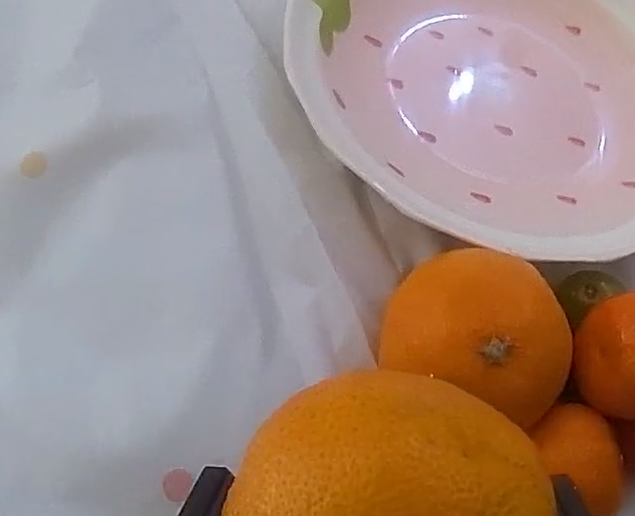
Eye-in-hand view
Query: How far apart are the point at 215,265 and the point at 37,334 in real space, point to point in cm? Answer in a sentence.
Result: distance from the point at 215,265 to the point at 37,334 is roughly 6.6 cm
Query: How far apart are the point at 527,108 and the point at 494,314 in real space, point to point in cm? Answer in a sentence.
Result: distance from the point at 527,108 to the point at 494,314 is roughly 13.6 cm
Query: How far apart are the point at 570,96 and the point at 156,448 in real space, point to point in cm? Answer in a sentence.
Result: distance from the point at 570,96 to the point at 156,448 is roughly 24.1 cm
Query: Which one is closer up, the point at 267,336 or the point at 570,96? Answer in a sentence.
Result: Of the point at 570,96 and the point at 267,336, the one nearer the lens is the point at 267,336.
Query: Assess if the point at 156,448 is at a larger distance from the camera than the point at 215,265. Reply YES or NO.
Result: NO.
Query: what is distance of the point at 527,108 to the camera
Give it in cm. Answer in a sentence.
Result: The distance from the camera to the point at 527,108 is 26.5 cm.
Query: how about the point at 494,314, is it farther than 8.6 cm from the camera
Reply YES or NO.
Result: YES.
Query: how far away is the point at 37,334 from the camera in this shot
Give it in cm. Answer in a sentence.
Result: Relative to the camera, the point at 37,334 sits at a depth of 18.9 cm.
